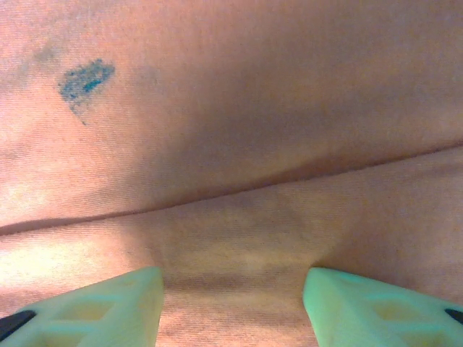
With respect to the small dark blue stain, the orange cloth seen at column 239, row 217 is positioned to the right in the frame.
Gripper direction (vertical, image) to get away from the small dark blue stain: down.
